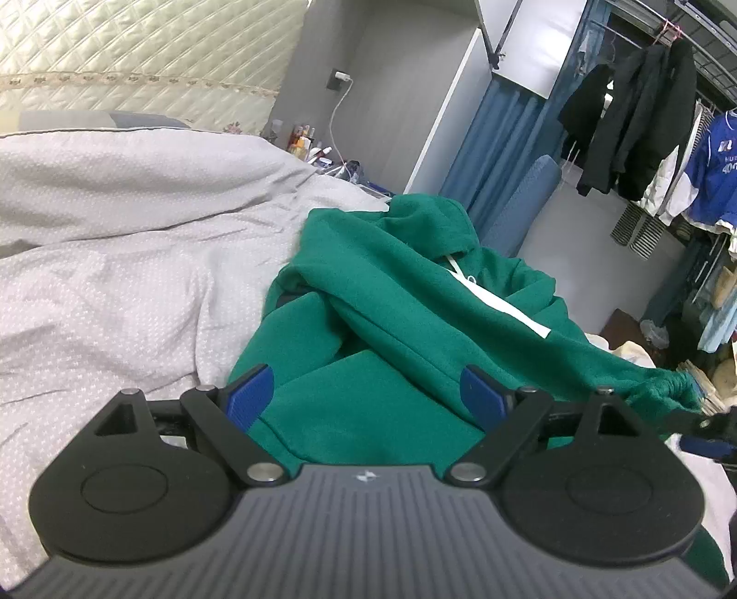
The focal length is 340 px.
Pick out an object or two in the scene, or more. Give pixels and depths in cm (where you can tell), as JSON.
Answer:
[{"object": "green hoodie", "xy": [392, 295]}, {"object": "quilted headboard", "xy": [138, 51], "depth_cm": 48.5}, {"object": "blue curtain", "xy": [498, 138], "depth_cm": 187.5}]

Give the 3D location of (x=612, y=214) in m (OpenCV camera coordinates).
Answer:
(1.566, -0.502, 1.785)

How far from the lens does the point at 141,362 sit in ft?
0.679

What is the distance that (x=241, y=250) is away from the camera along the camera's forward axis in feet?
1.377

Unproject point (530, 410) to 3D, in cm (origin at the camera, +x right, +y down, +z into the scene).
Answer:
(4.3, 3.2, 8.2)

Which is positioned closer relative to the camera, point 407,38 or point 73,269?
point 73,269

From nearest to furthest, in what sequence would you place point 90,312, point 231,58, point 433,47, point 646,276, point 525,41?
point 90,312 → point 231,58 → point 433,47 → point 525,41 → point 646,276

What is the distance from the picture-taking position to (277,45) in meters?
0.836

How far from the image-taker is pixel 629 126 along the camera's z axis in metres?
0.906

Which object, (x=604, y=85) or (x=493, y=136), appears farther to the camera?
(x=493, y=136)

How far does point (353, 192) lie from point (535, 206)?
1.111 meters

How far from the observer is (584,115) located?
134.2cm

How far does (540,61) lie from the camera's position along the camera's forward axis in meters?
1.545

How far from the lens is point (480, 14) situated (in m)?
0.941

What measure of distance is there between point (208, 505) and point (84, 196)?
0.400 meters

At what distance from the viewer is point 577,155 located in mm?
1526

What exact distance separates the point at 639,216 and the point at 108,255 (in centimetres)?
214.2

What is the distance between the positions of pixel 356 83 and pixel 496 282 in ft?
3.885
